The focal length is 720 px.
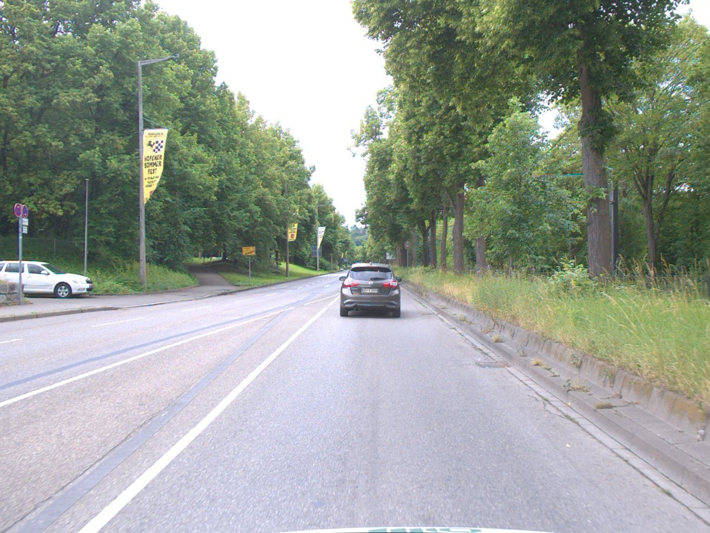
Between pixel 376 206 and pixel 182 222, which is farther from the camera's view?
pixel 376 206

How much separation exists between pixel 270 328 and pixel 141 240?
24.3 metres

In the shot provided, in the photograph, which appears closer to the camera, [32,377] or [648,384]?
[648,384]

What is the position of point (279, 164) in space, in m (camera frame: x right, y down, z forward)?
(-7.22, -9.31, 68.78)

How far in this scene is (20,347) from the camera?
13.3 m

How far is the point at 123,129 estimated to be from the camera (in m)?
40.5

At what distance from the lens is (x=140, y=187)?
36289 millimetres

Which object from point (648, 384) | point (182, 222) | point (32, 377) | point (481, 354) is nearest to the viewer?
point (648, 384)

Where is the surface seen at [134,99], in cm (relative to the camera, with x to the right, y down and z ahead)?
(-1156, -836, 3817)

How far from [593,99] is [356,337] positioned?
6.94m

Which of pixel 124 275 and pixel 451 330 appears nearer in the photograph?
pixel 451 330

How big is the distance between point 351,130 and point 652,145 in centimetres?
1773

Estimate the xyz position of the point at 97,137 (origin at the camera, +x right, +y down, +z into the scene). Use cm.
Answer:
(-1331, -635, 3769)

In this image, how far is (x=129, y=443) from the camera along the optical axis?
6304mm

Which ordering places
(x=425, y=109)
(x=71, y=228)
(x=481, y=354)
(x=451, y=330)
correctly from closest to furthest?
1. (x=481, y=354)
2. (x=451, y=330)
3. (x=425, y=109)
4. (x=71, y=228)

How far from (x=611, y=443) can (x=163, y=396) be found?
4933mm

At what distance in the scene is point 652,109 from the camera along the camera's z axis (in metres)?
40.9

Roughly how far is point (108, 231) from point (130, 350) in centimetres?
2568

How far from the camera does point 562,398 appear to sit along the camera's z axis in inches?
324

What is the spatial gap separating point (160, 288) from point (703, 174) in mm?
28458

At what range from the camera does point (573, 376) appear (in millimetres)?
8788

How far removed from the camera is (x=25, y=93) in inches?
1339

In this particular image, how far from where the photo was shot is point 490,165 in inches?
945
